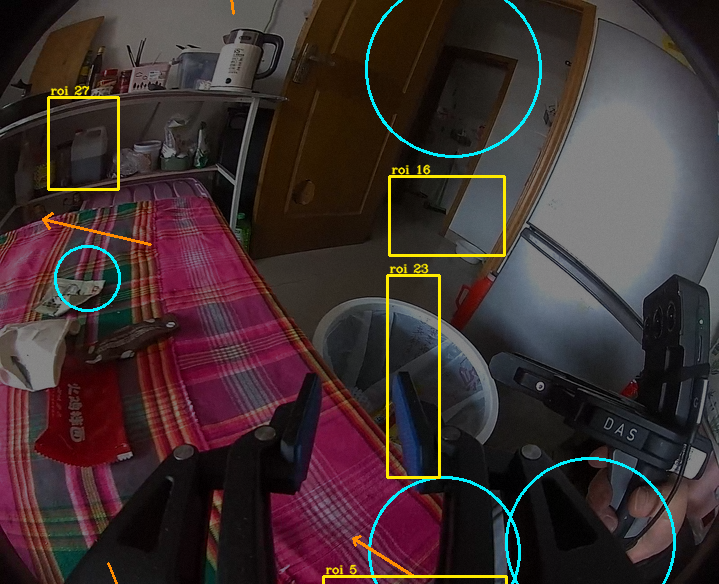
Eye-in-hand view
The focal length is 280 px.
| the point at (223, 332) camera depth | 8.3 inches |
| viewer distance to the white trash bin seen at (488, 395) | 12.4 inches |
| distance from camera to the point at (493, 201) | 80.8 inches |
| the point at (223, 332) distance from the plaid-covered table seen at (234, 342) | 0.6 inches |
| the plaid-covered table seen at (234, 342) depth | 8.2 inches |
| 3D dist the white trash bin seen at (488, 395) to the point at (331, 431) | 9.3 inches |
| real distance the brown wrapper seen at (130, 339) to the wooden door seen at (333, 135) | 46.6 inches |
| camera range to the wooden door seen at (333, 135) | 41.0 inches |
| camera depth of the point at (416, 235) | 88.1 inches |
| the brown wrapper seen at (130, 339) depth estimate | 6.2 inches |
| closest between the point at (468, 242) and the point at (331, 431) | the point at (331, 431) |
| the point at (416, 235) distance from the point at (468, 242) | 20.7 inches |
